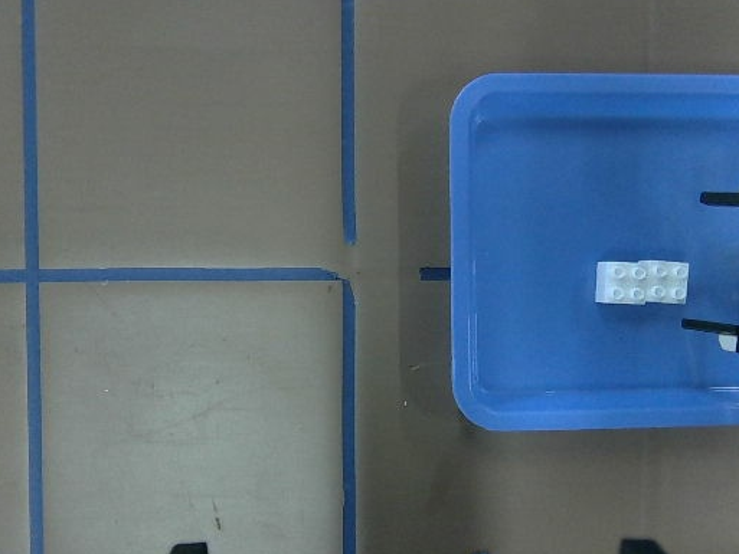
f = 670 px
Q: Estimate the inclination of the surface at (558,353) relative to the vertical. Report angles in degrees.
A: 89
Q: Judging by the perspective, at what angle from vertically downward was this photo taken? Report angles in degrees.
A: 4
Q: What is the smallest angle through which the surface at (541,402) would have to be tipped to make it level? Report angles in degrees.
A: 69
